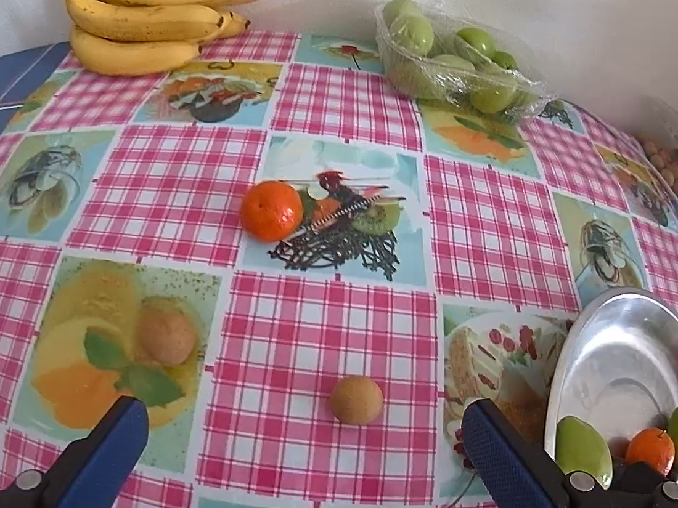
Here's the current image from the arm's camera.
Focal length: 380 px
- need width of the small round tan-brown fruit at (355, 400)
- 2.7 centimeters
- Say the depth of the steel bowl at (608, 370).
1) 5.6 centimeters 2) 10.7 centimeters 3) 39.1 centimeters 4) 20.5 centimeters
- 4
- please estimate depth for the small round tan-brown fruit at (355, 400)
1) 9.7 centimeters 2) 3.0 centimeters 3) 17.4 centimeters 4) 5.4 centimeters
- 3
